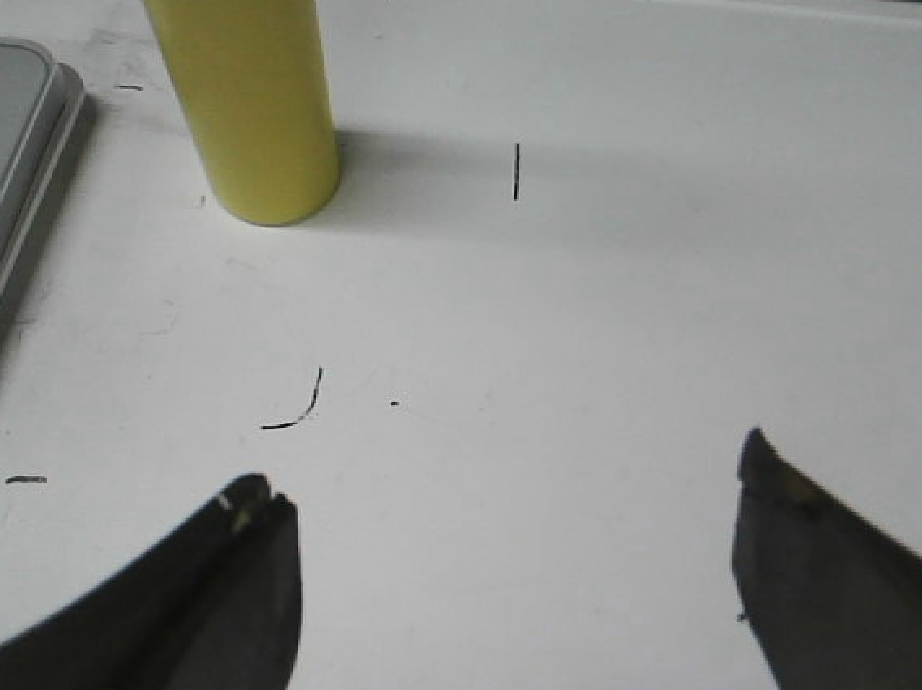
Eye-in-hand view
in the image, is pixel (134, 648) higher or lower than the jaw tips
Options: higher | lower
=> lower
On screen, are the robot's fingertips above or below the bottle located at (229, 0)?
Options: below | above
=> below
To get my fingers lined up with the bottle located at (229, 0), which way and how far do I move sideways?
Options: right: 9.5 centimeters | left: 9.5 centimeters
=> left: 9.5 centimeters
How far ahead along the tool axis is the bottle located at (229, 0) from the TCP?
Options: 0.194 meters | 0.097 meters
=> 0.194 meters
